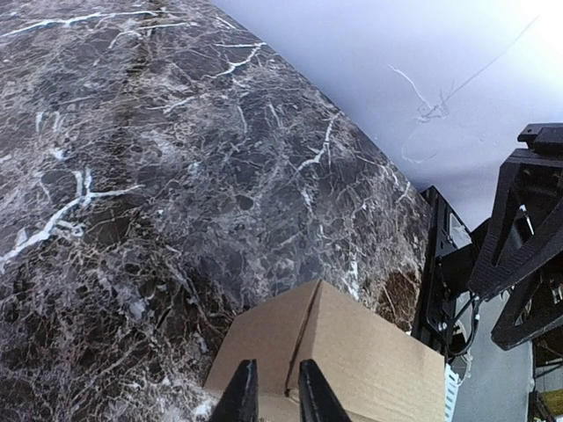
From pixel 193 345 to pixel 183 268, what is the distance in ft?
0.185

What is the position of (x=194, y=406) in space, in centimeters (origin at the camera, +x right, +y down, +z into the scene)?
(-5.3, 12.9, 16.7)

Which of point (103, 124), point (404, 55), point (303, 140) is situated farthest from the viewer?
point (404, 55)

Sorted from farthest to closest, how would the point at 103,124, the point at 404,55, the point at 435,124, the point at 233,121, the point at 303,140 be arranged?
the point at 435,124
the point at 404,55
the point at 303,140
the point at 233,121
the point at 103,124

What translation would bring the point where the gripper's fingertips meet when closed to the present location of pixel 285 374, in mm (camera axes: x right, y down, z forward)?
(2, 12, 19)

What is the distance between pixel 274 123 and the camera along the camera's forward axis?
0.355 metres

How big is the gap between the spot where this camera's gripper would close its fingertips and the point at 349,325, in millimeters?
49

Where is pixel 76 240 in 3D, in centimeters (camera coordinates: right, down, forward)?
(-13.6, 1.9, 17.7)

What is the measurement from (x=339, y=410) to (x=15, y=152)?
26.2 centimetres

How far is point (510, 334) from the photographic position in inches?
4.86

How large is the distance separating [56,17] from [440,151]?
0.642 meters

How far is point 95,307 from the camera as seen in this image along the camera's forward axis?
16.5 cm

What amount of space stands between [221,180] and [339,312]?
0.576 ft

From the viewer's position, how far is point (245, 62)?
0.394m

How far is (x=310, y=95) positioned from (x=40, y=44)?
37.7 centimetres

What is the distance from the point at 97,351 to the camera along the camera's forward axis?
0.500 feet

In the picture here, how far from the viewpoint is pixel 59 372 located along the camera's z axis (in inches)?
5.21

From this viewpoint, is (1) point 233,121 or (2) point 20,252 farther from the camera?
(1) point 233,121

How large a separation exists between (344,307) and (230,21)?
49.0cm

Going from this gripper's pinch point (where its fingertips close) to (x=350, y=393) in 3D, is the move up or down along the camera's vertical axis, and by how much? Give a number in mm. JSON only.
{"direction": "down", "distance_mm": 20}

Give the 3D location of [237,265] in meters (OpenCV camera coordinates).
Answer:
(-0.029, 0.043, 0.238)

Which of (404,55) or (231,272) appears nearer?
(231,272)

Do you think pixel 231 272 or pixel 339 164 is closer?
pixel 231 272

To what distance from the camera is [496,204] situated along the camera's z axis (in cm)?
12.9

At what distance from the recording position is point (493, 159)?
0.459 meters

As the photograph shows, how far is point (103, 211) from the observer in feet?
0.648

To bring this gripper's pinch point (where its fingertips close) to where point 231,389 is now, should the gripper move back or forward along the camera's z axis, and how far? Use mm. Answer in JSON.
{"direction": "back", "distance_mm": 21}
